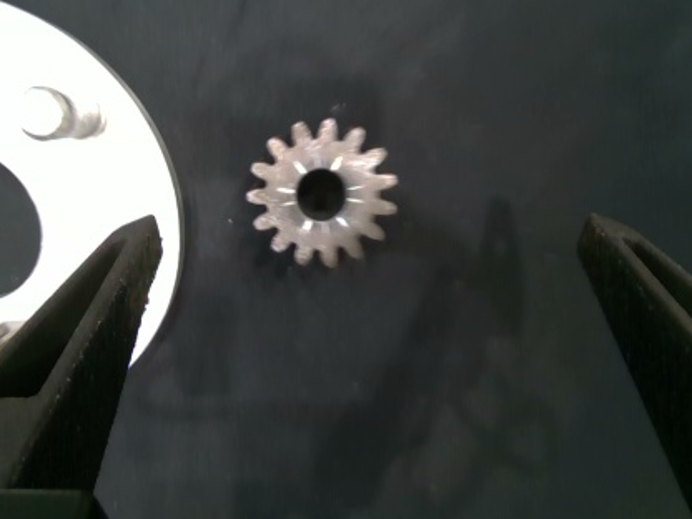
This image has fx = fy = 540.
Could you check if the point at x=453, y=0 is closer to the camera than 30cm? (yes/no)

Yes.

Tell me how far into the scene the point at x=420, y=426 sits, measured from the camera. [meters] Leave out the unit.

0.204

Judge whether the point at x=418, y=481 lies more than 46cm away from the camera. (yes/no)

No.

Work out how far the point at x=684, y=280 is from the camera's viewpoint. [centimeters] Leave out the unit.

10.1

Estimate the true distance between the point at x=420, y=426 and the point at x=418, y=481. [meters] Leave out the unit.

0.024

